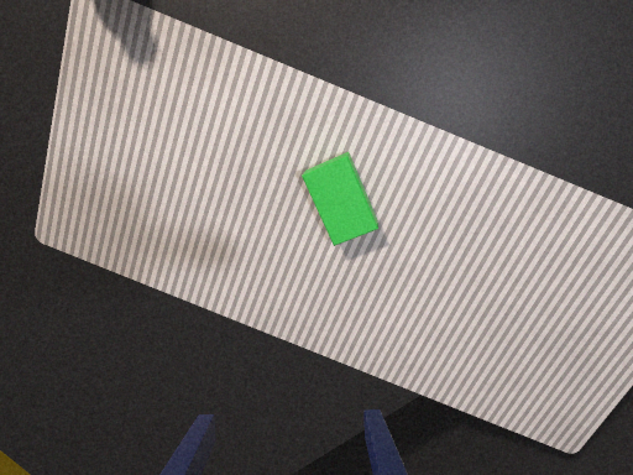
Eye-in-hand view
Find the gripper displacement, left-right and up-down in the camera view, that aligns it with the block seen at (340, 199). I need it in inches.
To face the block seen at (340, 199) head-on, the hand should translate 1.3 inches to the right and 3.1 inches up.
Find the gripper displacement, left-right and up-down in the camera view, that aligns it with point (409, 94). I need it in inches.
To face point (409, 94) head-on, the hand should translate 3.7 inches to the right and 6.8 inches up.
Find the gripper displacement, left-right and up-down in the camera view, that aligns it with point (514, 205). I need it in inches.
To face point (514, 205) head-on, the hand should translate 7.9 inches to the right and 2.9 inches up.
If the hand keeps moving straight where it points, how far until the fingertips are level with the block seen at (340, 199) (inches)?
Counting only the direction the gripper points, the block seen at (340, 199) is ahead of the jaw tips by 10.0 inches.
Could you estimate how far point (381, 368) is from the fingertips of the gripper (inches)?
Distance from the fingertips to point (381, 368): 14.1 inches.
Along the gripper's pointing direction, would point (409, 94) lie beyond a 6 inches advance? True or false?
true
